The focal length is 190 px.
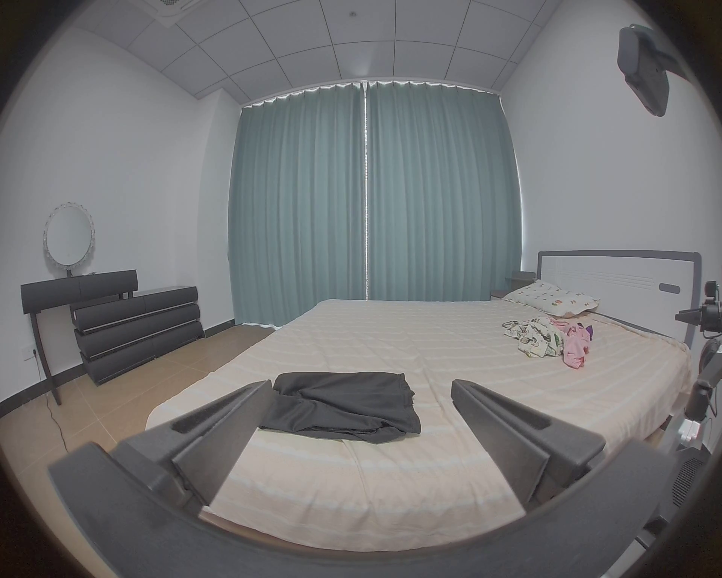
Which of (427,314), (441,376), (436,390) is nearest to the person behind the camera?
(436,390)

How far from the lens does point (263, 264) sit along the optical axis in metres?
2.07

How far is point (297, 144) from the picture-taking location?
181.7 centimetres

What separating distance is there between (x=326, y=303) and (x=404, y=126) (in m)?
2.00

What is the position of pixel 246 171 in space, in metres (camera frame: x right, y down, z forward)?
(-1.372, -1.422, 1.909)

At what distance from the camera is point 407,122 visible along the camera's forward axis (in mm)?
1679

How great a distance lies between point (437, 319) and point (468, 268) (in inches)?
43.80

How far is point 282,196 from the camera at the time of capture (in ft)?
6.31

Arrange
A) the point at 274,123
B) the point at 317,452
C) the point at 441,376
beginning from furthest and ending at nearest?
1. the point at 274,123
2. the point at 441,376
3. the point at 317,452

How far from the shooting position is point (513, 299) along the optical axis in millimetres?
1375

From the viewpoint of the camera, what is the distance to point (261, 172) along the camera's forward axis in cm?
190.1

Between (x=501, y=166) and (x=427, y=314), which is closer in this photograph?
(x=427, y=314)

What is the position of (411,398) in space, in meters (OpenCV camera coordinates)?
(0.113, 0.242, 0.395)

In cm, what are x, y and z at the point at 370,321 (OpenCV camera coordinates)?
(5.3, 16.9, 103.4)

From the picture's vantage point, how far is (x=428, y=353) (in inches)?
25.11

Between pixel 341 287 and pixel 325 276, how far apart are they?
198 mm

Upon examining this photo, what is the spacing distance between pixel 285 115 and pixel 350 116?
815 millimetres

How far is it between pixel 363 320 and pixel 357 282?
95.2 centimetres

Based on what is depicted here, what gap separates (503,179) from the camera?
5.442 feet

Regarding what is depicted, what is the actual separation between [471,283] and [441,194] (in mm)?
965

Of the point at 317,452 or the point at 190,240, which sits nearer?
the point at 317,452

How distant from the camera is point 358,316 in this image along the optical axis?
3.738ft

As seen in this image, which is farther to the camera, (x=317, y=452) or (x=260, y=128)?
(x=260, y=128)
